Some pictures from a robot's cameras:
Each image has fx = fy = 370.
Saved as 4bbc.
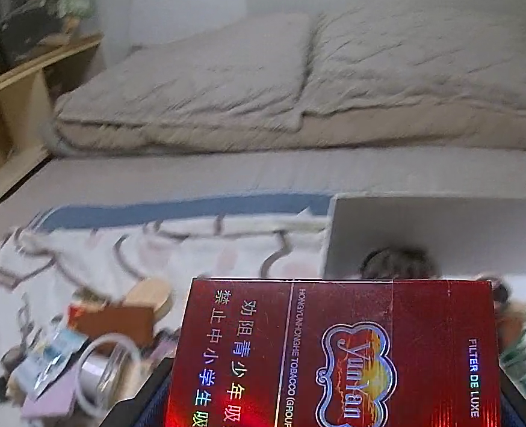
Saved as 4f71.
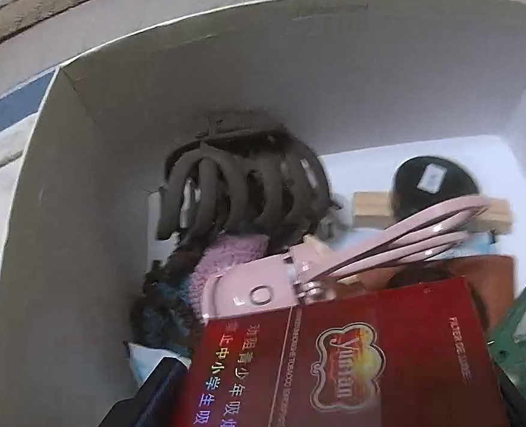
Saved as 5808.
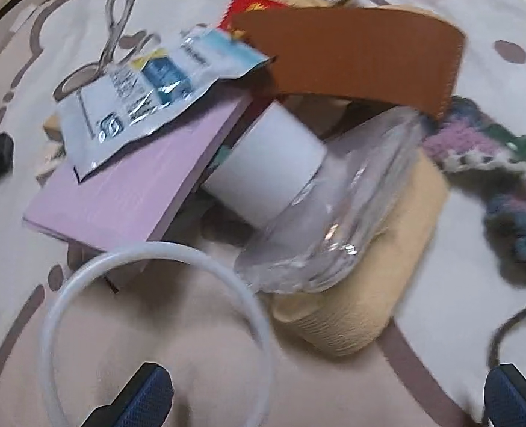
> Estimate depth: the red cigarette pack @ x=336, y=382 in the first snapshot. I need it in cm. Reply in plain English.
The depth is 8cm.
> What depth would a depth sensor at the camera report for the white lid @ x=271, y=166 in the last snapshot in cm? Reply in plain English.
13cm from the camera.
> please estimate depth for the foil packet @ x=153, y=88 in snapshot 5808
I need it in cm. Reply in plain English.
Depth: 15cm.
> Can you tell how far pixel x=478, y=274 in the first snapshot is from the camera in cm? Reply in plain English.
About 37cm from the camera.
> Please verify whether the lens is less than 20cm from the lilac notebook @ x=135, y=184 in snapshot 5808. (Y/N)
Y.
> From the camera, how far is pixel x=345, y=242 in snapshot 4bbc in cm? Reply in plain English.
I'd say 38cm.
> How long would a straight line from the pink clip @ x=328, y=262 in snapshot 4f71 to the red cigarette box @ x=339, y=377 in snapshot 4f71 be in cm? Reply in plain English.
approx 6cm
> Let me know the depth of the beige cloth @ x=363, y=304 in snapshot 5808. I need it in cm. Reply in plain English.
Its depth is about 11cm.
